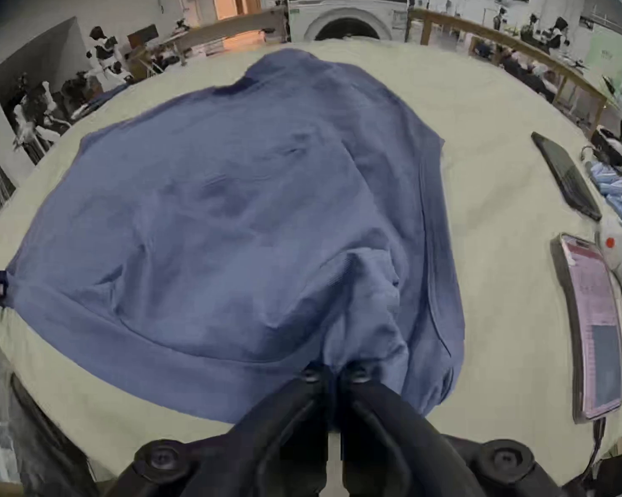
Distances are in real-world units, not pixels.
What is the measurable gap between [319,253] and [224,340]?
0.075 meters

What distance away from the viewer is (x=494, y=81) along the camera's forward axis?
0.392 metres

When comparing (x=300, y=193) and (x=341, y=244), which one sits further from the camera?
(x=300, y=193)

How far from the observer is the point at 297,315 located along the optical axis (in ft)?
0.408

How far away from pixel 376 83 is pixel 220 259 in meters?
0.338

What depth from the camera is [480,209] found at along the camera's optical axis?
0.163 metres

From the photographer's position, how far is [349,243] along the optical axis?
143 mm

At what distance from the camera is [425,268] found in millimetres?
144

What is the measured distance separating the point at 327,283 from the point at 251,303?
44 mm

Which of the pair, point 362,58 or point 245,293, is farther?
point 362,58

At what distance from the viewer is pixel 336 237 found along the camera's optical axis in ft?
0.475

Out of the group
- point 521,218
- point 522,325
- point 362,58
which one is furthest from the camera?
point 362,58

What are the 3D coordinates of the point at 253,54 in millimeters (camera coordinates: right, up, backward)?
(-189, 592, -566)

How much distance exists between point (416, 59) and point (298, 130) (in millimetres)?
480

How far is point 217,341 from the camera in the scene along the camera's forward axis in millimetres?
124

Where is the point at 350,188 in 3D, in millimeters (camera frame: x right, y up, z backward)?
(30, 47, -179)

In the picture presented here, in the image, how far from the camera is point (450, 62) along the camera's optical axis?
17.80 inches

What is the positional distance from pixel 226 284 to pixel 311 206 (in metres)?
0.078

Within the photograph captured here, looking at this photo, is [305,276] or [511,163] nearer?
[305,276]

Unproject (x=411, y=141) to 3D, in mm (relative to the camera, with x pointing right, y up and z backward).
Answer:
(96, 107, -207)

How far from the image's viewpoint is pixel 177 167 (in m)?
0.230

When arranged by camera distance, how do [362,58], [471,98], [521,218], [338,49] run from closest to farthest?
[521,218] → [471,98] → [362,58] → [338,49]

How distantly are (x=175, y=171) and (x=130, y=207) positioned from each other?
0.202 ft
